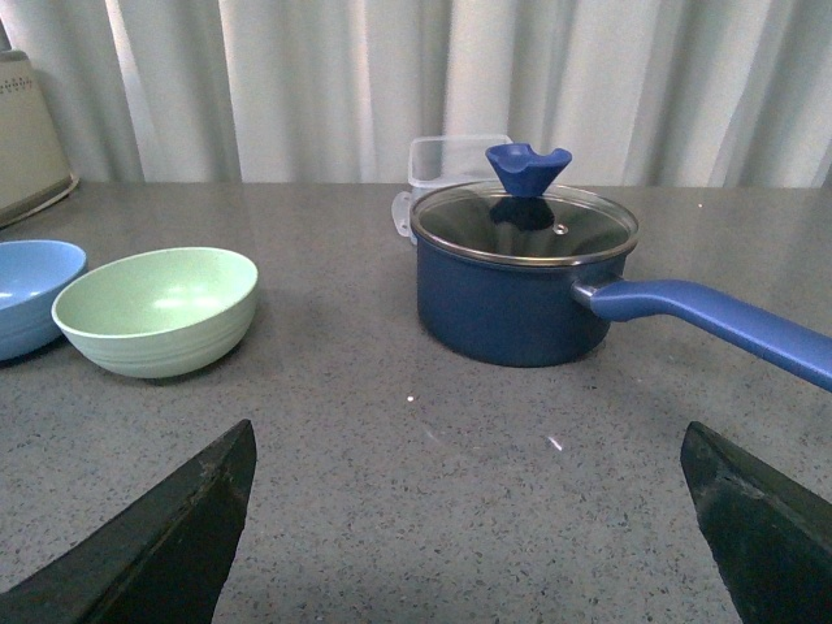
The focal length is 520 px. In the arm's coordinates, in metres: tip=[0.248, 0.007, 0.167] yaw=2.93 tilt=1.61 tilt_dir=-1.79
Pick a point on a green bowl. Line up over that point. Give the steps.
Green bowl: at (163, 312)
Going straight down, the gripper lands: below the picture
Offset right in the picture ≈ -0.219 m
Offset up in the picture ≈ 0.298 m
Picture right, in the arm's axes = (cos(yaw), sin(yaw)) = (cos(2.93), sin(2.93)) = (-0.978, 0.210)
Picture up, in the arm's axes = (-sin(yaw), cos(yaw)) = (-0.210, -0.978)
Move = offset right · picture right + offset up · picture up = -0.219 · (-0.978, 0.210) + 0.298 · (-0.210, -0.978) = (0.152, -0.337) m
Goal = tip + move = (0.248, 0.007) + (0.152, -0.337) = (0.400, -0.330) m
Length of the move = √(0.152² + (-0.337)²) = 0.370 m
Lined up before the move (within 0.02 m)? 0.370 ≥ 0.02, so no
